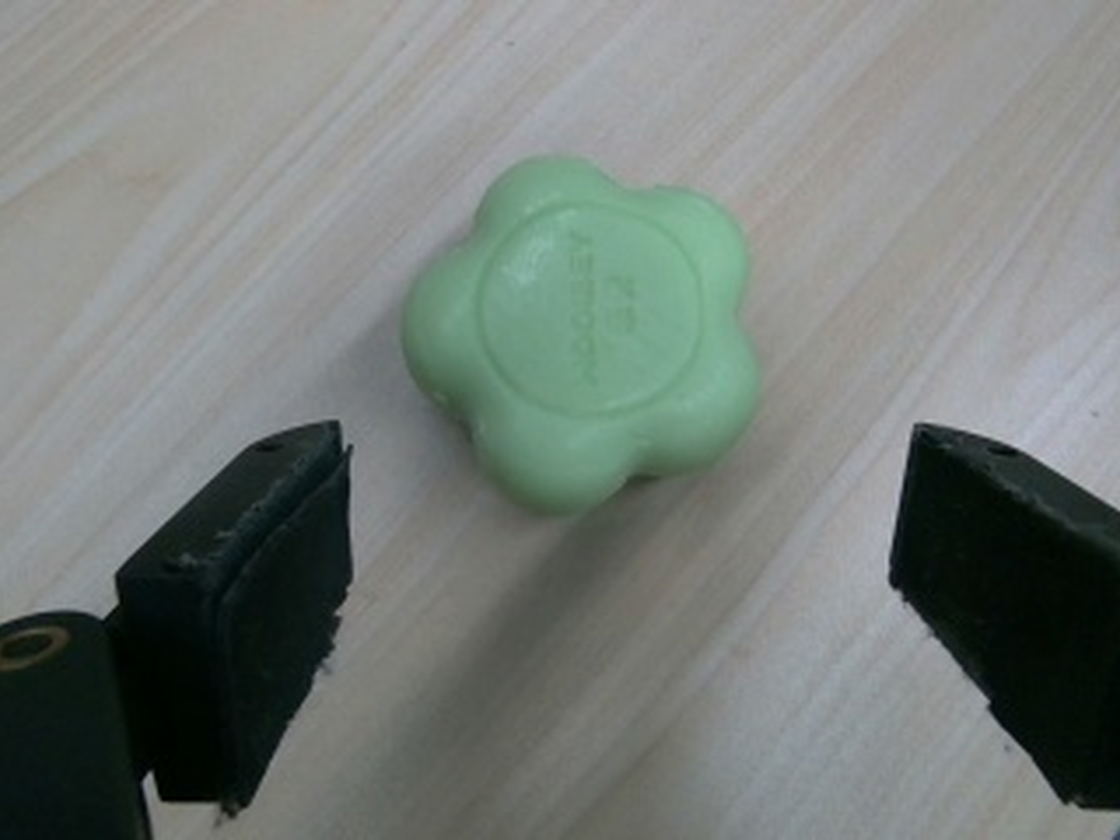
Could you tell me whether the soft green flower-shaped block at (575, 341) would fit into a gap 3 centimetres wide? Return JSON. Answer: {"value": false}
